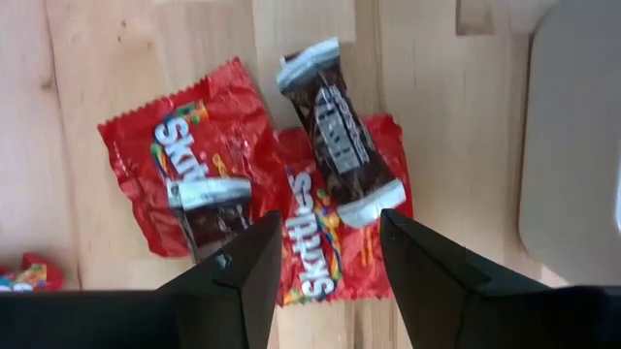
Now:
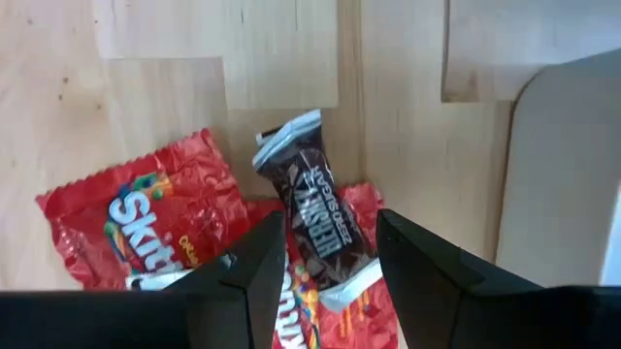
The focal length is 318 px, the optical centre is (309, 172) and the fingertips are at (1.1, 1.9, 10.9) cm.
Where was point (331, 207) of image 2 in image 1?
[348, 125]
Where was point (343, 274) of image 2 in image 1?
[361, 191]
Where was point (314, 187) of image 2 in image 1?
[333, 104]
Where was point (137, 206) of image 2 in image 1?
[178, 130]
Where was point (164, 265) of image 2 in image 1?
[199, 180]
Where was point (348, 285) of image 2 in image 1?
[367, 204]
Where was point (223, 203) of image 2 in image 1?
[251, 126]
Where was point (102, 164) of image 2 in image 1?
[150, 95]
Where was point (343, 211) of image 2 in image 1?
[359, 129]
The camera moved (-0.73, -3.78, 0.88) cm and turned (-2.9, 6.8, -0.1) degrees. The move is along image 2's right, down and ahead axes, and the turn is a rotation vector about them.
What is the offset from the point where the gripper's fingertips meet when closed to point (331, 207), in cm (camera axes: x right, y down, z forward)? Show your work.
Match in image 1: (348, 125)
Lens distortion: small
With the camera's turn undone = (348, 125) rotated by (2.9, -6.8, 0.1) degrees = (310, 109)
Parallax in y = 109 - 207 = -98 px
Pixels from centre = 109 - 172 = -63 px
Depth = (focal length * move down - pixels from centre * move ahead) / parallax = (318 * (-3.78) - (-63) * 0.88) / (-98) = (-1202.04 - (-55.44)) / (-98) = -1146.6 / (-98) = 11.7 cm
Right of the camera = (x - centre x) * depth / focal length = (331 - 309) * 11.7 / 318 = 0.8 cm
Down from the camera = (y - centre y) * depth / focal length = (207 - 172) * 11.7 / 318 = 1.3 cm
From the fingertips = (right, down, depth) - fingertips = (0.8, 1.3, 11.7) - (1.1, 1.9, 10.9) = (-0.3, -0.6, 0.8) cm
Is that point where the fingertips would close? maybe
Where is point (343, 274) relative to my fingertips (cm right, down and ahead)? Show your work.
Match in image 1: (361, 191)
Lens distortion: small
With the camera's turn undone = (361, 191) rotated by (2.9, -6.8, 0.1) degrees = (323, 175)
Parallax in y = 175 - 274 = -99 px
Pixels from centre = 175 - 172 = 3 px
Depth = (focal length * move down - pixels from centre * move ahead) / parallax = (318 * (-3.78) - 3 * 0.88) / (-99) = (-1202.04 - 2.64) / (-99) = -1204.68 / (-99) = 12.2 cm
Right of the camera = (x - centre x) * depth / focal length = (343 - 309) * 12.2 / 318 = 1.3 cm
Down from the camera = (y - centre y) * depth / focal length = (274 - 172) * 12.2 / 318 = 3.9 cm
From the fingertips = (right, down, depth) - fingertips = (1.3, 3.9, 12.2) - (1.1, 1.9, 10.9) = (0.2, 2.0, 1.3) cm
Is that point where the fingertips would close? no
